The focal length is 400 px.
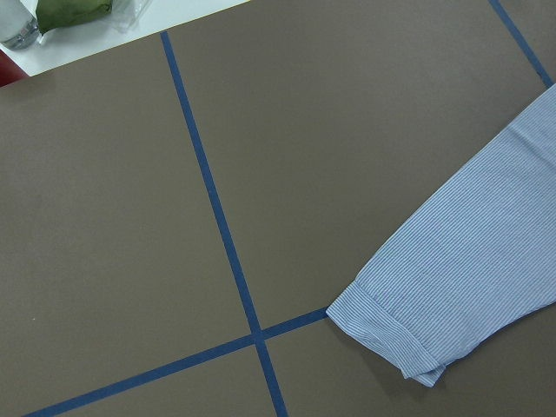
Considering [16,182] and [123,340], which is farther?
[16,182]

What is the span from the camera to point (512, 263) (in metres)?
0.397

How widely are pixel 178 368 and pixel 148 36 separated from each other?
15.89 inches

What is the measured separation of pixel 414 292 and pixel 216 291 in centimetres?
19.6

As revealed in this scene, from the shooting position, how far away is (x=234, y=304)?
40.8 cm

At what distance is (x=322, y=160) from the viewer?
0.447m

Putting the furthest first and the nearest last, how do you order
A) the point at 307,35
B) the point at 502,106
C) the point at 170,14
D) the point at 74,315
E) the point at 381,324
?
the point at 170,14, the point at 307,35, the point at 502,106, the point at 74,315, the point at 381,324

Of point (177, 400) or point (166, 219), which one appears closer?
point (177, 400)

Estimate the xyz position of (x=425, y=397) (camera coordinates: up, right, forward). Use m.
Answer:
(-0.170, 0.134, 0.369)

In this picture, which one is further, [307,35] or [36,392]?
[307,35]

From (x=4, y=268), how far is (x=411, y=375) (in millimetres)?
431

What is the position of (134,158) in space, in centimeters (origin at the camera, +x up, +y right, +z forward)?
(6.0, -16.6, 46.6)

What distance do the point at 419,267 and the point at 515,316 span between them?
0.317 feet

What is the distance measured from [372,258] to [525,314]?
0.149m

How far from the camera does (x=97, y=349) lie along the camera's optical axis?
1.326ft

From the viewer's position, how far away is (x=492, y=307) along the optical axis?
15.11 inches

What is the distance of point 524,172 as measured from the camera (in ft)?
1.388

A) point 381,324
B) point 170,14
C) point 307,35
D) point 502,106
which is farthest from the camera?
point 170,14

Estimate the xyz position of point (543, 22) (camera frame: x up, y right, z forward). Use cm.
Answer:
(22.6, 31.7, 47.9)

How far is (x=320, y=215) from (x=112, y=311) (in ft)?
0.775

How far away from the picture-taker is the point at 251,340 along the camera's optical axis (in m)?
0.396

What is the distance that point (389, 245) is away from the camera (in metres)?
0.412

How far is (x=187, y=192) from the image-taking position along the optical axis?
448 millimetres
